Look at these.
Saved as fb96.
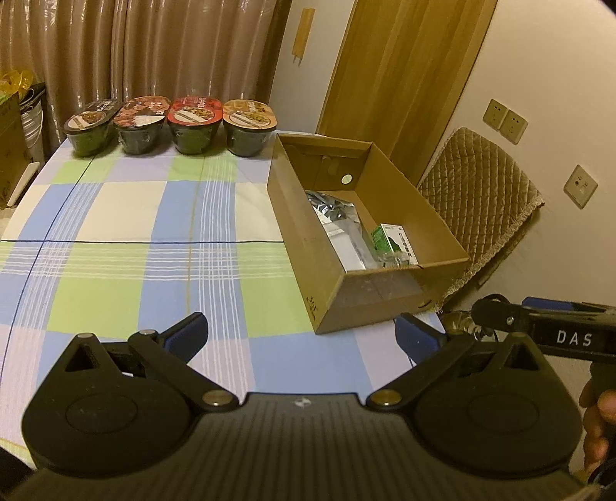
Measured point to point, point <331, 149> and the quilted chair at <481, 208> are 54 cm apart.
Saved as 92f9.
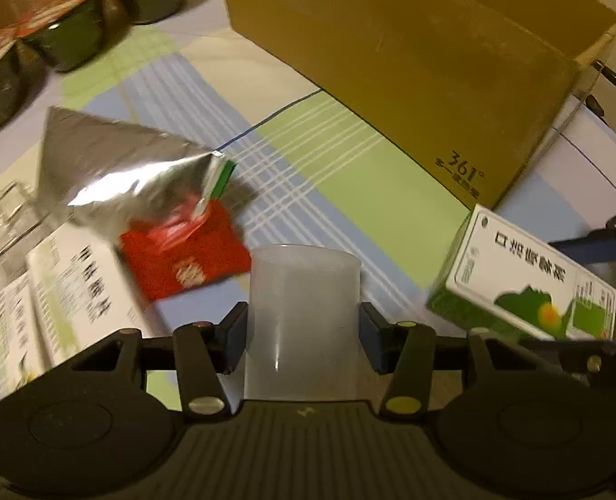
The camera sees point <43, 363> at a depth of 15 cm.
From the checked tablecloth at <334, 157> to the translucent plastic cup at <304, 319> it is 14 cm.
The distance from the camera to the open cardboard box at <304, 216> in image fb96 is 38 cm.
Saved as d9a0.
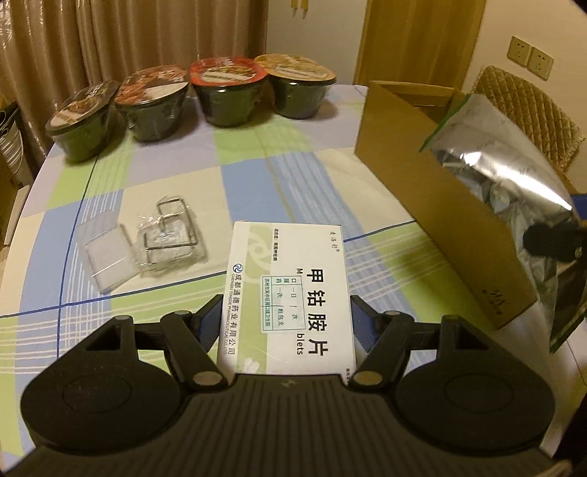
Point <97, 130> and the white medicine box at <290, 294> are 43 cm apart.
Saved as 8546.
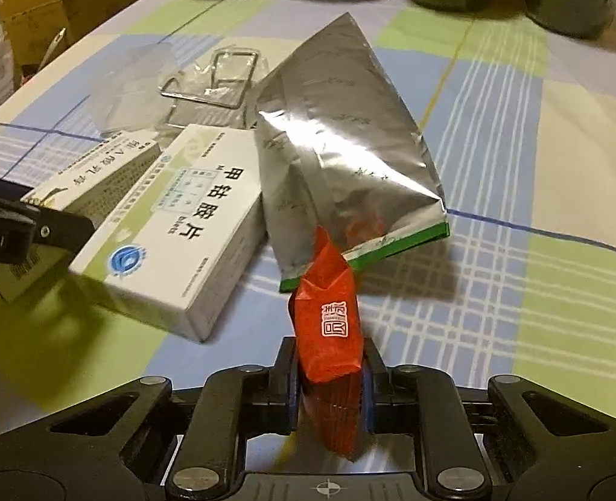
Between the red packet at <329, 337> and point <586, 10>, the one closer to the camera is the red packet at <329, 337>.
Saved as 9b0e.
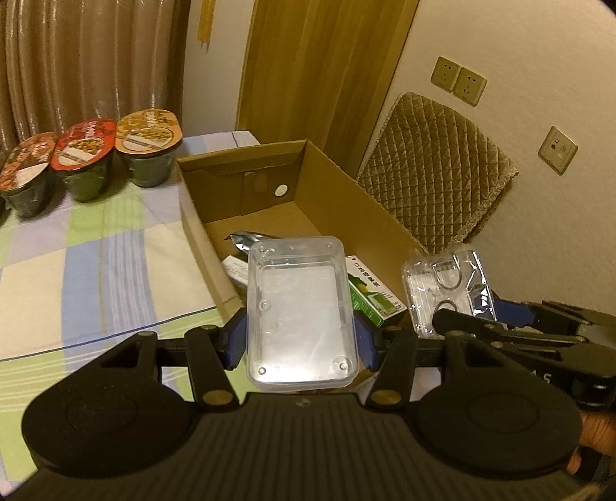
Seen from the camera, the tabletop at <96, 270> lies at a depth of 34 cm.
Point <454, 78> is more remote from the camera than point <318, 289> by 47 cm.
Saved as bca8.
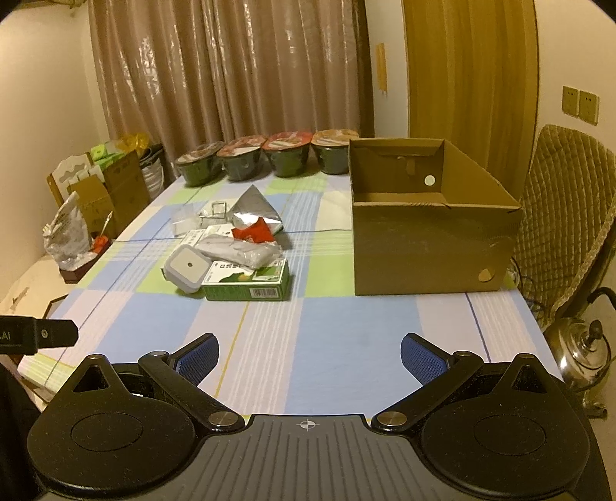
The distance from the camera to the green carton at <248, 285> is 37 cm.
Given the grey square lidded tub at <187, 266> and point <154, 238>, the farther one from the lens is point <154, 238>.
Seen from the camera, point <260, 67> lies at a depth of 137 cm.
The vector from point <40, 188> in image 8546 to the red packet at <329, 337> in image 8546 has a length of 19 cm.
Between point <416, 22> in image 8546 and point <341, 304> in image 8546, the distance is 36 cm.
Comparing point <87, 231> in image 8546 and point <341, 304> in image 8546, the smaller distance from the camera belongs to point <341, 304> in image 8546.
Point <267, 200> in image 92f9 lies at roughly 22 cm from the camera.
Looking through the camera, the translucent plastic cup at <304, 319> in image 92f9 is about 13 cm away.
